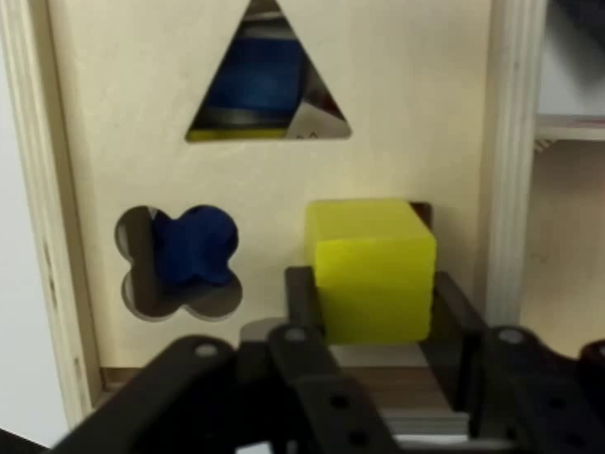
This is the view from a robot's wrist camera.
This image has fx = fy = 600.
Q: Scanning the photo from top to bottom, do you reach the yellow block @ (369, 238) before the cut-out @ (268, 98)?
A) yes
B) no
A: B
Q: If the picture were mirrored horizontally, on which side of the cut-out would the yellow block @ (369, 238) show up, right or left?
A) left
B) right
A: A
Q: Which way, rightward or leftward in the camera's view, must the cut-out be slid to knock into the yellow block @ (369, 238)?
A) leftward
B) rightward
A: B
Q: Using the usual image convention with the origin at the top-left corner, which has a greater row index: the cut-out or the yellow block @ (369, 238)?
A) the cut-out
B) the yellow block
A: B
